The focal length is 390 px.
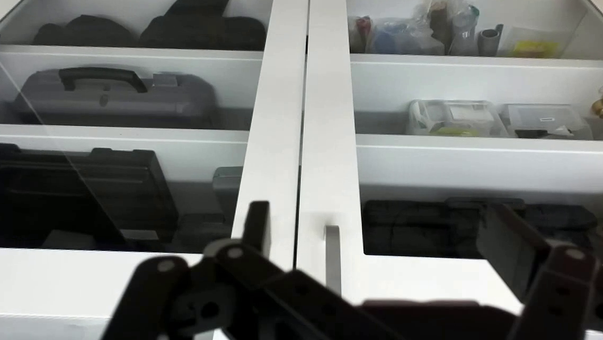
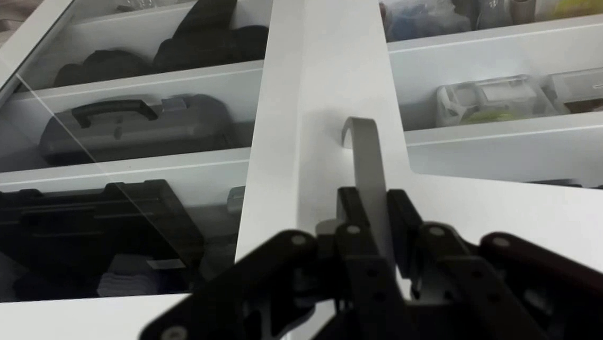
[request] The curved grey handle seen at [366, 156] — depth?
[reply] 185 millimetres
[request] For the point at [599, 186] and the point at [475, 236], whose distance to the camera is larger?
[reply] the point at [599, 186]
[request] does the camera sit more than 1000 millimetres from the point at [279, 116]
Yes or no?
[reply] no
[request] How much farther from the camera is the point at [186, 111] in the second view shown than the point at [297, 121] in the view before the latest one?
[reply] 162 millimetres
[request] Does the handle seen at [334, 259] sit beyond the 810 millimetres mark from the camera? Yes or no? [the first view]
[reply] no
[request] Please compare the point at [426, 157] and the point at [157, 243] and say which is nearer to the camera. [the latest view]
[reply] the point at [426, 157]
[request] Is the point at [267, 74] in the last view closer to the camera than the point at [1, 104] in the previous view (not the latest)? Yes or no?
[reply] yes
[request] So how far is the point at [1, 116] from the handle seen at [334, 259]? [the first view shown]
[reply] 699 millimetres
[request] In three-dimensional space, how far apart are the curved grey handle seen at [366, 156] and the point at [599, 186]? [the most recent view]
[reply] 521 millimetres
